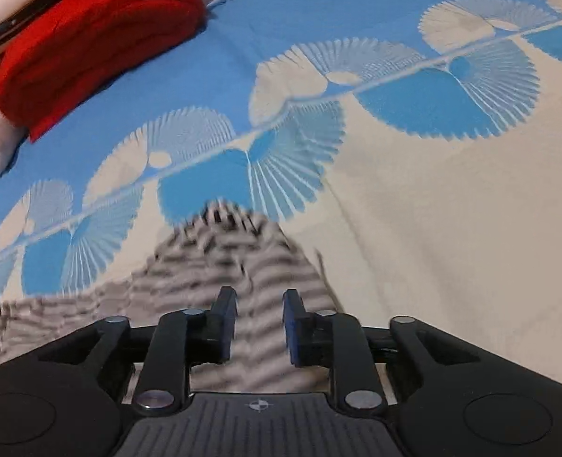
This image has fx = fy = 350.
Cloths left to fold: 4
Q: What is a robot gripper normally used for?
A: Grasping and moving objects
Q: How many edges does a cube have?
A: Twelve edges
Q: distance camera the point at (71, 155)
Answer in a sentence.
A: That's 62.4 cm.
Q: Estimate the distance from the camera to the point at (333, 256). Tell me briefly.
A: Maybe 31.2 cm.
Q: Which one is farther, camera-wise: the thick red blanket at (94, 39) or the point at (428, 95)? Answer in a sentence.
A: That's the thick red blanket at (94, 39).
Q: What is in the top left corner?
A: It is something red that looks like soft, thick fabric.
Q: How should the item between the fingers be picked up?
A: Pinch a raised fold of the striped cloth and lift it gently so it doesn't snag.
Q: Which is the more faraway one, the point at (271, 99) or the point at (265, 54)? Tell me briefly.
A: the point at (265, 54)
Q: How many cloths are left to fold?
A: 4 cloths
